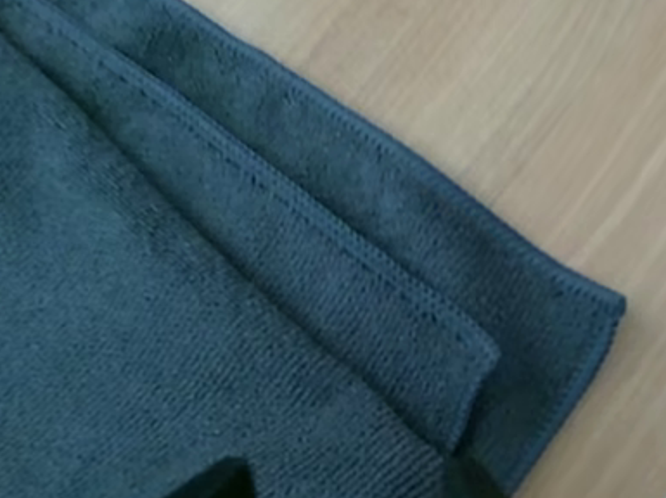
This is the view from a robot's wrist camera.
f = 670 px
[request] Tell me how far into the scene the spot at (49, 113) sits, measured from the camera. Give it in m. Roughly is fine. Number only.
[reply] 0.22
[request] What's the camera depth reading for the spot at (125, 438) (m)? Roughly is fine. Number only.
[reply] 0.18
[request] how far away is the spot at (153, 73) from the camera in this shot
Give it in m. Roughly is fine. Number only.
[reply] 0.22
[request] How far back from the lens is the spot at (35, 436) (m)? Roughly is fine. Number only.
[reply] 0.19
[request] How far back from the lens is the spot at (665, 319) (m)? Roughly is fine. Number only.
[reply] 0.16
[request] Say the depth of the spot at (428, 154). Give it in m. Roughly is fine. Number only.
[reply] 0.19
